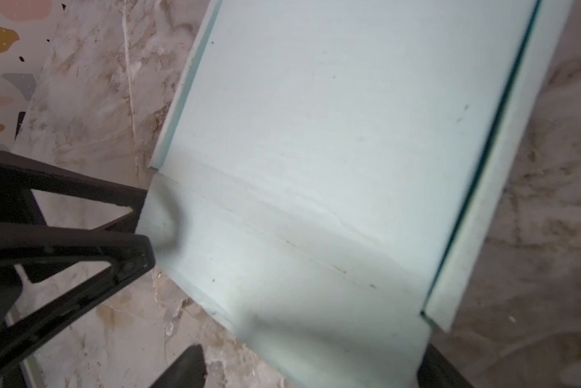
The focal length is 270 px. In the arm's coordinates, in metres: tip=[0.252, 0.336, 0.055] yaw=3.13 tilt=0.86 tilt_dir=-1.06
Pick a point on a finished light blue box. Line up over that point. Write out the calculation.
Finished light blue box: at (358, 89)
Spot straight below the gripper: (306, 359)
Error right in the image ≈ 0.026 m
Error up in the image ≈ 0.085 m
Image right, in the arm's axes = (cos(yaw), sin(yaw)) = (cos(3.13), sin(3.13)) = (-1.000, 0.012)
Image up, in the arm's axes = (-sin(yaw), cos(yaw)) = (-0.012, -1.000)
Move = error right × image right + error up × image up = 0.026 × (-1.000, 0.012) + 0.085 × (-0.012, -1.000) = (-0.027, -0.085) m
Goal = tip + move = (0.252, 0.336) + (-0.027, -0.085) = (0.225, 0.251) m
Length of the move = √((-0.027)² + (-0.085)²) = 0.089 m
Lined up before moving (within 0.02 m)? 0.089 ≥ 0.02, so no
